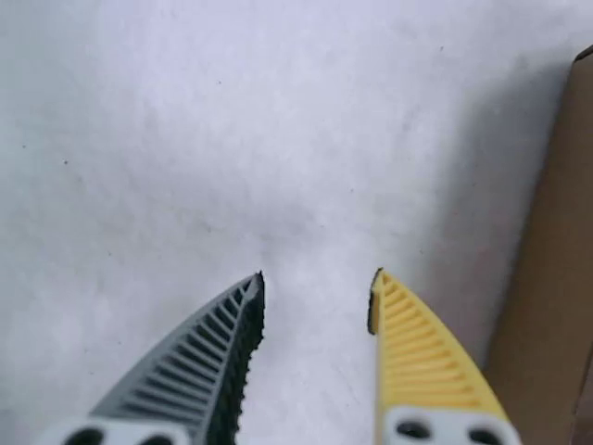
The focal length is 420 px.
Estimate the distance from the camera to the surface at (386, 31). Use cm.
15.2 cm.

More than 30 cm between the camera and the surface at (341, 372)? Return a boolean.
False

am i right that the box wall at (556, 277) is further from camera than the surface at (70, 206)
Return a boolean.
False

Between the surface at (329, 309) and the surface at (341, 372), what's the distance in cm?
2.3 cm.

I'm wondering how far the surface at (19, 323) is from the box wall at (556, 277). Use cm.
18.2 cm.

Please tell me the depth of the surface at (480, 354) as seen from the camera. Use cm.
15.2 cm.

